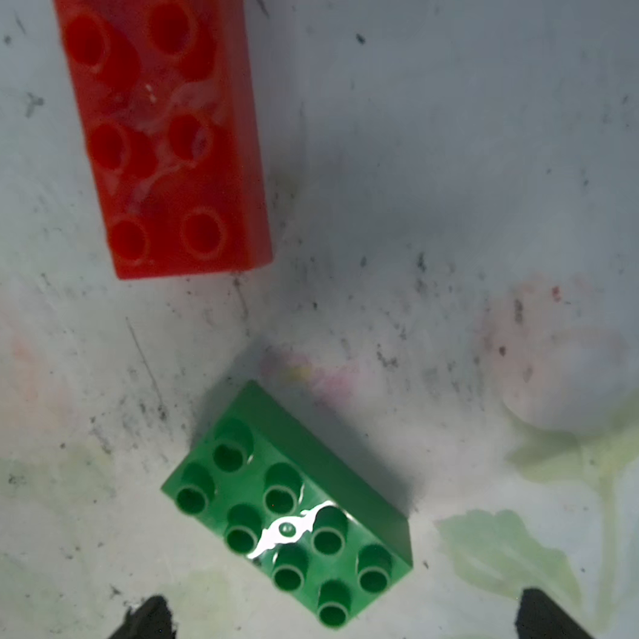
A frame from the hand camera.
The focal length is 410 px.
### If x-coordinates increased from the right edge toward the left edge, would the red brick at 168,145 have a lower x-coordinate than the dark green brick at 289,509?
no

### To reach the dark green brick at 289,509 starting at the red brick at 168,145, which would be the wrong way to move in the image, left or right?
left

